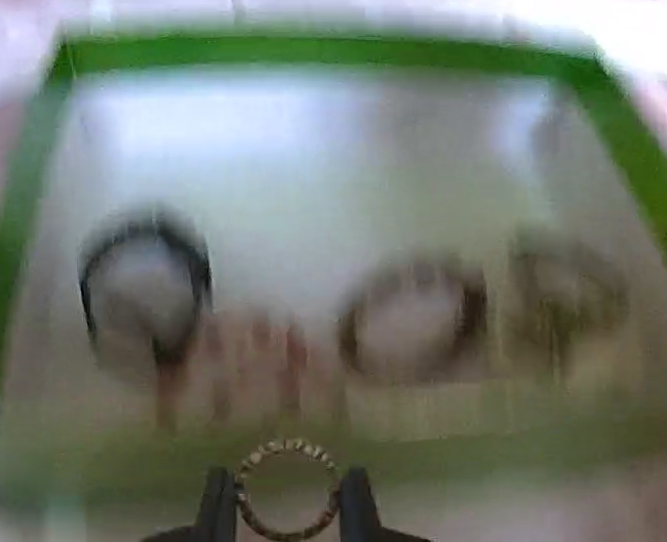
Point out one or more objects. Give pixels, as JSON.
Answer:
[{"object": "small beaded ring", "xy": [288, 505]}]

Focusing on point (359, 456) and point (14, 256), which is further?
point (14, 256)

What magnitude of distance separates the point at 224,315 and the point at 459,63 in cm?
17.5

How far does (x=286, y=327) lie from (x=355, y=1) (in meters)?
0.308

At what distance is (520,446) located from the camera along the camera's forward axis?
195 mm

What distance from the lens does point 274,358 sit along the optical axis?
24.1cm

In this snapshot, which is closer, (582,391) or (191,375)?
(582,391)

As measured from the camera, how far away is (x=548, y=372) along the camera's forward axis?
22.8cm

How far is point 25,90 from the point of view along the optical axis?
13.71 inches

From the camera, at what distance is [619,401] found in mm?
176

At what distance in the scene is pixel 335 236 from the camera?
0.950 feet

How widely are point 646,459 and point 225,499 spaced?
7.75 inches

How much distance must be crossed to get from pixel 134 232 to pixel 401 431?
15.1 cm

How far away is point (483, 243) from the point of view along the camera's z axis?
0.973ft

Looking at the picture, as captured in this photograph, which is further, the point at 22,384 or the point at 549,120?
the point at 549,120

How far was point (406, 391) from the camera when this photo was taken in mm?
240

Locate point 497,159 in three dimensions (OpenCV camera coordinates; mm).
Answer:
(90, -62, 337)

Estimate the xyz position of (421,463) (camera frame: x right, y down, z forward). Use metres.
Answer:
(0.029, 0.062, 0.196)
